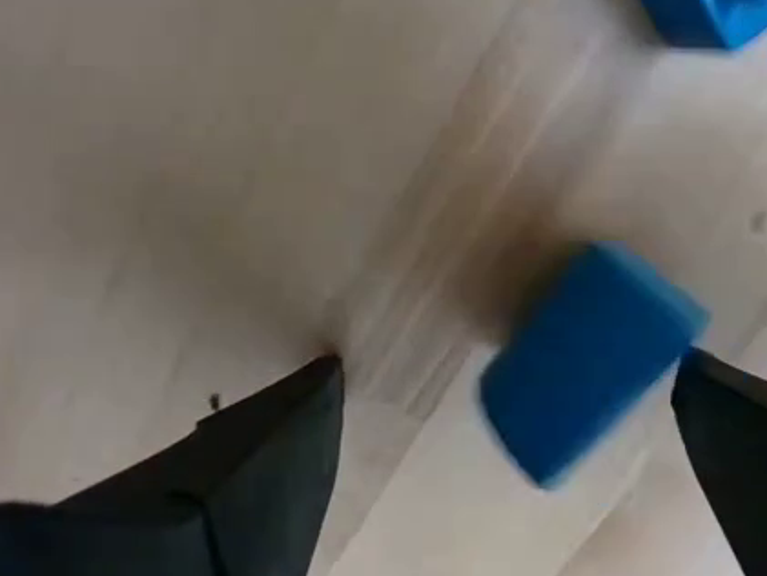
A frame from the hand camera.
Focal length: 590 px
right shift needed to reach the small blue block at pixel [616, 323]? Yep.
